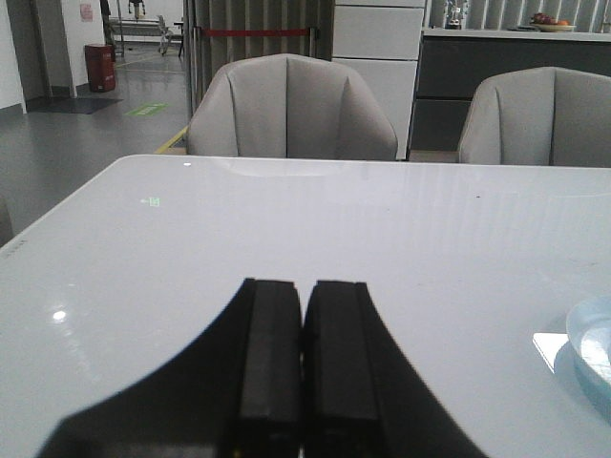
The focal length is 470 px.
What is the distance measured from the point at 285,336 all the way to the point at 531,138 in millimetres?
1105

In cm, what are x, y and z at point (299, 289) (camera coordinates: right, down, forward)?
(-0.7, 8.3, 47.3)

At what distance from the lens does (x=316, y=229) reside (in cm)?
60.8

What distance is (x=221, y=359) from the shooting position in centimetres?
8.1

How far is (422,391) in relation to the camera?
0.251ft

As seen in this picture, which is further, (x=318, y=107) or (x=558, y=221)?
(x=318, y=107)

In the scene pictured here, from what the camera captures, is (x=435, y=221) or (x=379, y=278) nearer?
(x=379, y=278)

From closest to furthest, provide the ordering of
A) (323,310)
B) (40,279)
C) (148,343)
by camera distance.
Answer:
(323,310) < (148,343) < (40,279)

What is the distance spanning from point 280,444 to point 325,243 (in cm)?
49.9

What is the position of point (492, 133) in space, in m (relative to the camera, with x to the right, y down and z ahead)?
(0.404, -0.163, 1.025)

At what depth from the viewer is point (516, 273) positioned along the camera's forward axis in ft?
1.690

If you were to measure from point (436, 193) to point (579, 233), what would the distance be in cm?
20.4

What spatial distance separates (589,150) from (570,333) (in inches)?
31.05

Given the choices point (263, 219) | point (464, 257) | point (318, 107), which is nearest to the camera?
point (464, 257)

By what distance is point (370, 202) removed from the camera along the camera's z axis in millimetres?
698

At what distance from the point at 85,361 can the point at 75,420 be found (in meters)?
0.352

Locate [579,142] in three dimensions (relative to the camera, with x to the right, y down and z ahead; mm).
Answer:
(607, -145, 1047)

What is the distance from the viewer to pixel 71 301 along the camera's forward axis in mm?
444

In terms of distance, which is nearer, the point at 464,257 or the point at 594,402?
the point at 594,402

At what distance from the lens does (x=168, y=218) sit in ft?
2.064

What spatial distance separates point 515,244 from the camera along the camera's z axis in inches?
22.93

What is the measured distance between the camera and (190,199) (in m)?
0.692

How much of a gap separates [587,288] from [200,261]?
1.355ft
